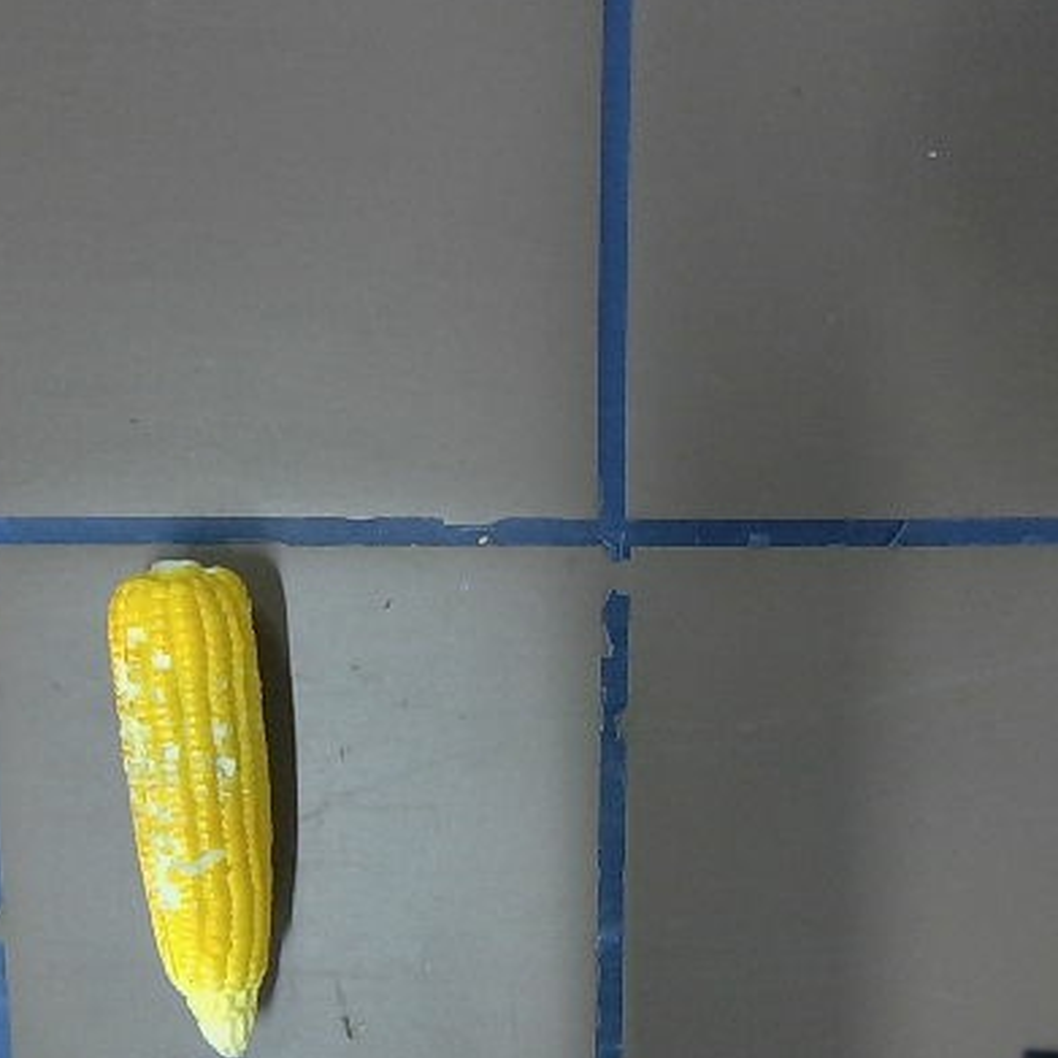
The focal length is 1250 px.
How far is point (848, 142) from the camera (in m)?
0.438
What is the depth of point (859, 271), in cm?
44.6
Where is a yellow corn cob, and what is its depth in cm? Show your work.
Position in the image: (185, 675)
Edges: (134, 817), (269, 802)
Span in the image = √((269 − 134)² + (817 − 802)²) = 136 px
Physical span ≈ 4.8 cm
Depth = focal length × physical span ÷ span in the image = 1250 × 4.8 ÷ 136 = 44.1 cm
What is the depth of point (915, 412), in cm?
45.4
